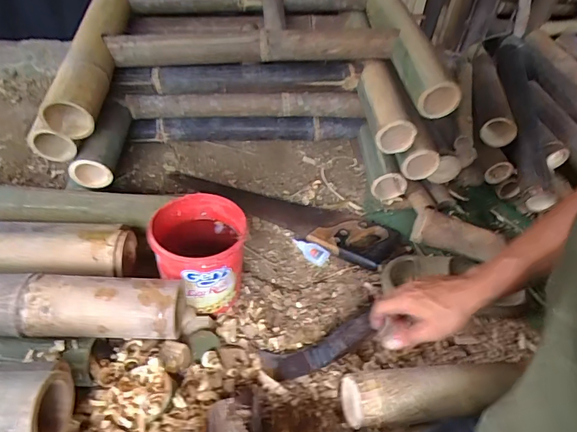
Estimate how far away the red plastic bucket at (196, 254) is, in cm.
66.4
